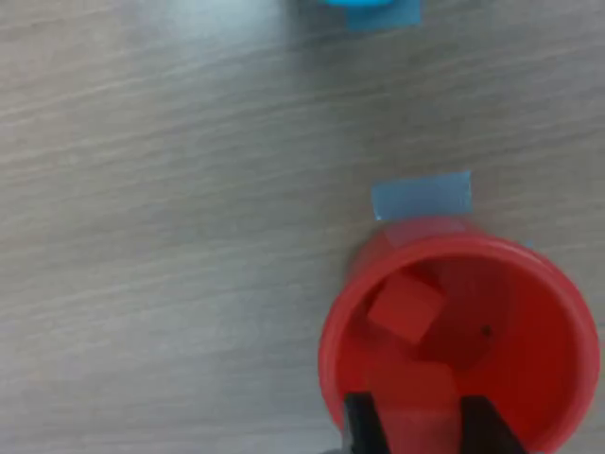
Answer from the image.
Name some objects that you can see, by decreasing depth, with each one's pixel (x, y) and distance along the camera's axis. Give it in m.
- blue tape: [449, 194], 0.261 m
- red cup: [423, 295], 0.239 m

